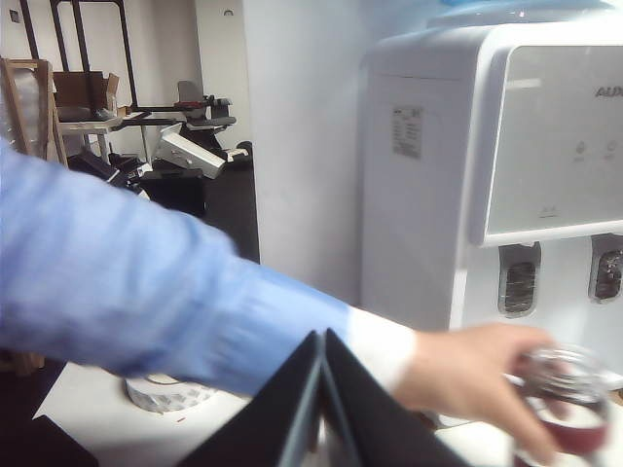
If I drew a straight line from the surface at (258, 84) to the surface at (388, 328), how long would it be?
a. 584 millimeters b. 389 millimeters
b.
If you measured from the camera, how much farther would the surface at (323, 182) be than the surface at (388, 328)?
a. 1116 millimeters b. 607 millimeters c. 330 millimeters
c.
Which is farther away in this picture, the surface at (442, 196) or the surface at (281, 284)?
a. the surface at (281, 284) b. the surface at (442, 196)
b.
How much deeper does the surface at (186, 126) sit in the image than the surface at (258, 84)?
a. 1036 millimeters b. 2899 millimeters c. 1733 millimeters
b.
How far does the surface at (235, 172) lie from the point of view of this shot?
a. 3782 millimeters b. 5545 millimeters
a.
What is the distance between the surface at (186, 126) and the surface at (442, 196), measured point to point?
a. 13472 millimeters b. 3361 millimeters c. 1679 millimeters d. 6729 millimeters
b.
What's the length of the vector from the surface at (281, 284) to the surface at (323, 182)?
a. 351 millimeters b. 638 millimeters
a.
